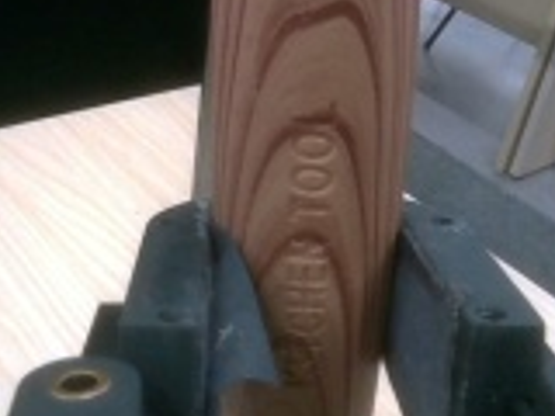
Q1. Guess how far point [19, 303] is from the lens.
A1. 44.8cm

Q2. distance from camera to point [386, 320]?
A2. 9.8cm

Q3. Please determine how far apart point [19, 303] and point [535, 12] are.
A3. 147.0cm

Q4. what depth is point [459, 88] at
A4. 217.1cm

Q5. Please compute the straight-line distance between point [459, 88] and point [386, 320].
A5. 216.1cm

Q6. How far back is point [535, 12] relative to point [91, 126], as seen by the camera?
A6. 103.5cm

